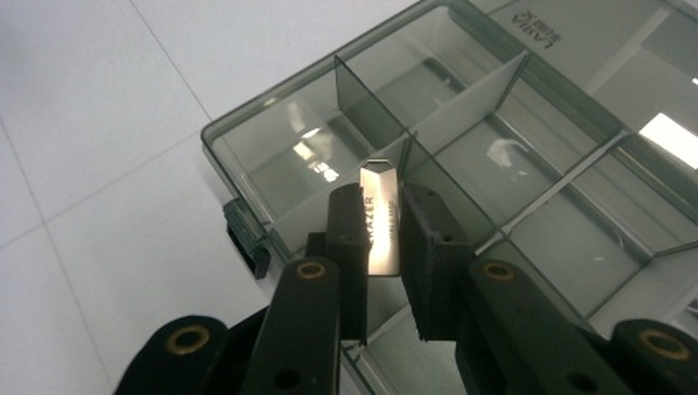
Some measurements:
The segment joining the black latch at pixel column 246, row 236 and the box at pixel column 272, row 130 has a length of 5.2 centimetres.
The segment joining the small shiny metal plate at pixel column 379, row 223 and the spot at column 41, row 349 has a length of 15.8 centimetres.
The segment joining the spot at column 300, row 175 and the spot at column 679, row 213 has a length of 17.2 centimetres.
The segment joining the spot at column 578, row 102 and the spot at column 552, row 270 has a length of 7.0 centimetres.
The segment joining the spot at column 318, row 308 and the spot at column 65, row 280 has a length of 15.8 centimetres.
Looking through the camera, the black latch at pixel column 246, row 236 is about 13.4 centimetres away.
